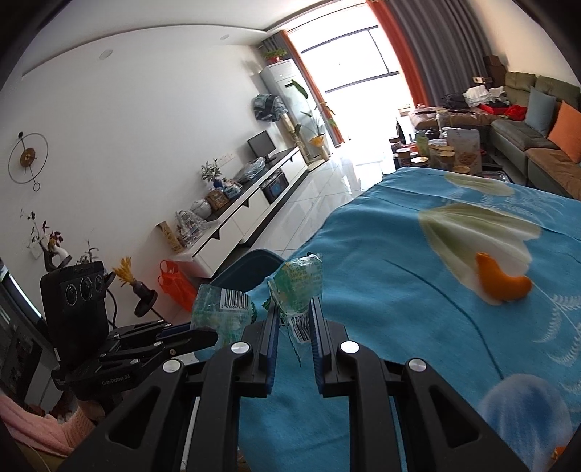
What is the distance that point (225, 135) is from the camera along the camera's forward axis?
2.073 meters

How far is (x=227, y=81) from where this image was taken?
80.73 inches

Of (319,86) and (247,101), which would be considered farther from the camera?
(319,86)

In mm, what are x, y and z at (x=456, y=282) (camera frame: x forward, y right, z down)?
(152, 140, 26)

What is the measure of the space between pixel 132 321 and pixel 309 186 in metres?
2.163

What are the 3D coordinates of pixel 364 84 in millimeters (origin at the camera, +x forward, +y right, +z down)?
(2664, 1132, -2639)

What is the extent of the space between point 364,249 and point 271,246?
1.544m

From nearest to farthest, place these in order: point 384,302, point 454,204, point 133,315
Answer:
1. point 384,302
2. point 454,204
3. point 133,315

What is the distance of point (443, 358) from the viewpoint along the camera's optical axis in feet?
0.380

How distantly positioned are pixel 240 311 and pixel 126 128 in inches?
77.89

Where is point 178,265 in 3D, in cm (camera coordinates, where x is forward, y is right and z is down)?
(151.6, -86.0, 10.2)

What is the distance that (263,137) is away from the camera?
2.454m

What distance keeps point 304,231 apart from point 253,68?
8.771 feet

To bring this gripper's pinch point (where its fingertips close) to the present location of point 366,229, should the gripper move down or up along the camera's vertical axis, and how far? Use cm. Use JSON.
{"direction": "up", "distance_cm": 6.3}

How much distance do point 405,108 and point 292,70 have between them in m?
1.841

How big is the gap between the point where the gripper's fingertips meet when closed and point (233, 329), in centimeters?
6.4

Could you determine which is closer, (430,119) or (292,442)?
(292,442)

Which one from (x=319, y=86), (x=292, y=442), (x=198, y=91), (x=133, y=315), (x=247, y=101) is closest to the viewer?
(x=292, y=442)

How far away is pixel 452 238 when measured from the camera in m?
0.180

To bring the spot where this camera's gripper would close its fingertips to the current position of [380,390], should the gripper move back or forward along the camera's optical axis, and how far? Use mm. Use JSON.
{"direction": "back", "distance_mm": 74}

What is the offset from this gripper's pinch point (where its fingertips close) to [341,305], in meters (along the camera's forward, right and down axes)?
(0.058, 0.041, 0.010)

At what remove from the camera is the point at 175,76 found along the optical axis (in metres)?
1.490

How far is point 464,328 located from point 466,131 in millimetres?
958

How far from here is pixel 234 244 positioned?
1.743 meters

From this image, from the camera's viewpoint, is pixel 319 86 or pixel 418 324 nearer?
pixel 418 324

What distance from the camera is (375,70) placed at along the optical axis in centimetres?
244.6

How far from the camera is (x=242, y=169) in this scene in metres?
2.258
